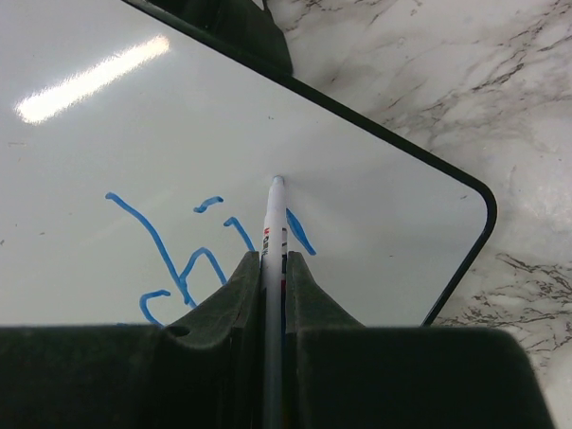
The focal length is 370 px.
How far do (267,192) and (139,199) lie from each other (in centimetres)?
6.1

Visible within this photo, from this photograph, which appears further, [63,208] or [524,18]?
[524,18]

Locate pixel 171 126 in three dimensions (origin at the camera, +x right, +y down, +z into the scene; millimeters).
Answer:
(-52, -40, 169)

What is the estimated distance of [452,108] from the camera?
0.244 meters

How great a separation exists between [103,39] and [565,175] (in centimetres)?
25.0

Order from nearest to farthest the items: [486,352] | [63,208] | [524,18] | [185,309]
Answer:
[486,352]
[63,208]
[185,309]
[524,18]

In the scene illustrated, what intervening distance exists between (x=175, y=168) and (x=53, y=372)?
0.151 meters

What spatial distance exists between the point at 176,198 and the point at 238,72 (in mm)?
66

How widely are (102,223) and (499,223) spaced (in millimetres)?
226

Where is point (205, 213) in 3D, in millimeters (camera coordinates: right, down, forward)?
(-40, -1, 185)

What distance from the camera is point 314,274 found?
8.07 inches

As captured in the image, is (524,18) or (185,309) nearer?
(185,309)

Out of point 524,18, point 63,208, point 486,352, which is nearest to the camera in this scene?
point 486,352

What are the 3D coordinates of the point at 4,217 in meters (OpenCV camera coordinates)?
(-0.131, 0.001, 0.173)

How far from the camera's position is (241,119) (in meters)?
0.172

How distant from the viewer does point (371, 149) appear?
0.604 ft

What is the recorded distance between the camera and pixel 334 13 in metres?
0.292

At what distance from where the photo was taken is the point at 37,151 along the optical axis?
0.542 ft

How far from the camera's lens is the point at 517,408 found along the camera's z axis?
0.100 ft

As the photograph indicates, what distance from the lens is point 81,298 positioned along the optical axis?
192 millimetres

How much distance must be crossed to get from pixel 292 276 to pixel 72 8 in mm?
139

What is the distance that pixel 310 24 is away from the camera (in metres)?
0.303

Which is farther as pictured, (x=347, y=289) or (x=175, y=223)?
(x=347, y=289)
